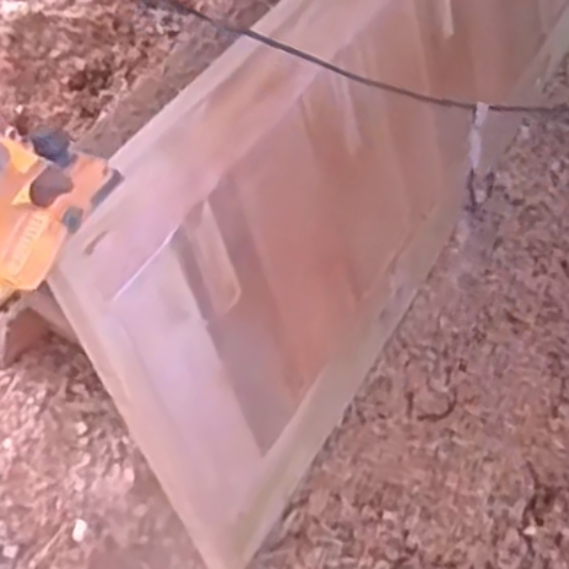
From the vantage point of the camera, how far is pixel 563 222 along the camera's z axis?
2096 millimetres

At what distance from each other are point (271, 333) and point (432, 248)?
57.3 centimetres

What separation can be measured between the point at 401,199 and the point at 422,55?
284 millimetres

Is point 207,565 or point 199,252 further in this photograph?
point 207,565

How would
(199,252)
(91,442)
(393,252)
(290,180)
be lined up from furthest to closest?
(393,252)
(91,442)
(290,180)
(199,252)

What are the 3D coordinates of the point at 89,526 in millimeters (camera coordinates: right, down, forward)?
(-316, 390, 1523)

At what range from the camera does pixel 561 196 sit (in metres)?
2.138

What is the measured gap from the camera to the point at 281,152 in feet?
4.533

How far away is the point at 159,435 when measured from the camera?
1316mm

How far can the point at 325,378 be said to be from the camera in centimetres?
164.2

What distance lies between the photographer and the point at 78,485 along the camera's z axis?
1.582 metres

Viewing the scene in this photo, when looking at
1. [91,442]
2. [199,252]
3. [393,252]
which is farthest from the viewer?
[393,252]

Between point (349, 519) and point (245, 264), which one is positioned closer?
point (245, 264)

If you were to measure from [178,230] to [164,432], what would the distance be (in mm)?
302

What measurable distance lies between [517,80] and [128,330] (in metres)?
1.334

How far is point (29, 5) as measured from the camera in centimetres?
239.7

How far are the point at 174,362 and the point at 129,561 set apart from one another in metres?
0.398

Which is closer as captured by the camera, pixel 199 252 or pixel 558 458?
pixel 199 252

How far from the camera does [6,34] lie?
2.299 meters

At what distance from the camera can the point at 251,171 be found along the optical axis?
4.324ft

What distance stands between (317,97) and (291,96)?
0.090m

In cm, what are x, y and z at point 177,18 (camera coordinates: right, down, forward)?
(-30.0, -74.5, 252.9)

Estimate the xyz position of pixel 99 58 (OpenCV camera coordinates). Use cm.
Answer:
(-47.3, -57.7, 232.1)
